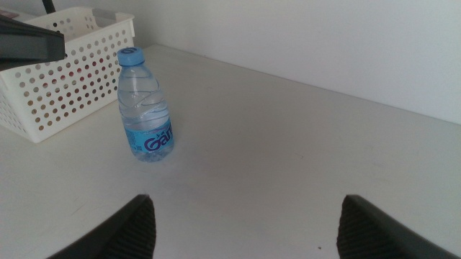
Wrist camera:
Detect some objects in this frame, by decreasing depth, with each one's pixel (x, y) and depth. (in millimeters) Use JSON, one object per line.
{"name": "white plastic basket", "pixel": [37, 101], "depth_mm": 507}
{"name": "clear plastic water bottle", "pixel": [142, 104], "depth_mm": 430}

